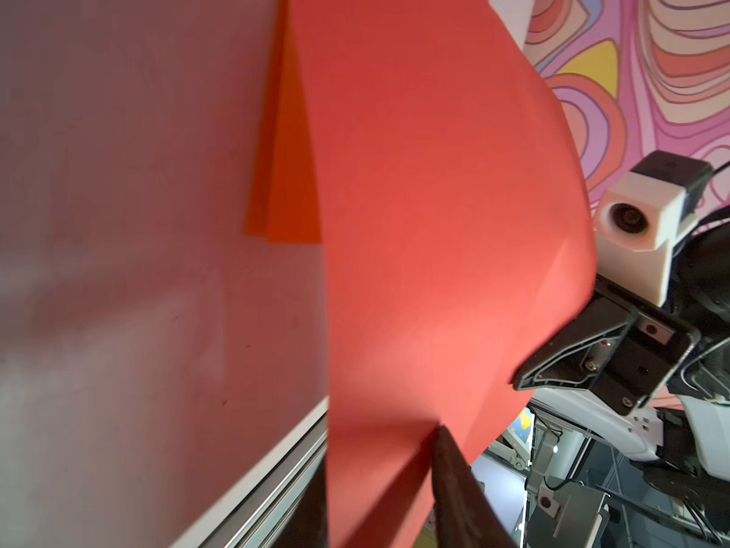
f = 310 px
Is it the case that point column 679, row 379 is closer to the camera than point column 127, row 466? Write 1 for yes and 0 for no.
0

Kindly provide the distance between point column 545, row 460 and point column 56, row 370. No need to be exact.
96 centimetres.

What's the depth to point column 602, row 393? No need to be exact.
21 centimetres.

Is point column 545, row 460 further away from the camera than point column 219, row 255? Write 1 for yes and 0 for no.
1

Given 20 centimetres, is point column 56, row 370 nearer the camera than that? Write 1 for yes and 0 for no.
1

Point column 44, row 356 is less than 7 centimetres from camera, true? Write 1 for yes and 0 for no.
0

